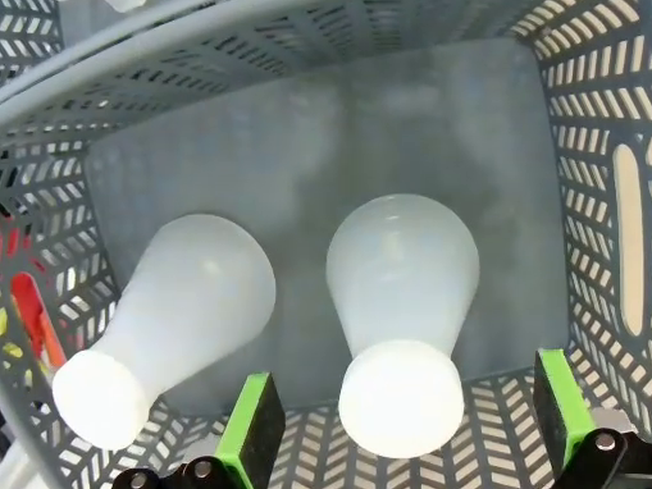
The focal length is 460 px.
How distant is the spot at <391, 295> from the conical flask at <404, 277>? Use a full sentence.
The conical flask at <404, 277> and the spot at <391, 295> are 14 mm apart.
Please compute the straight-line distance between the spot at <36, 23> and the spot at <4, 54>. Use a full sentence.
The actual distance between the spot at <36, 23> and the spot at <4, 54> is close to 38 mm.
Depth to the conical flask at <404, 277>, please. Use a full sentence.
From where the picture was taken, the conical flask at <404, 277> is about 181 mm away.
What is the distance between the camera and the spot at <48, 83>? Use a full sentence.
In this image, the depth of the spot at <48, 83> is roughly 138 mm.
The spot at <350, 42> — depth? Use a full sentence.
The spot at <350, 42> lies at roughly 191 mm from the camera.
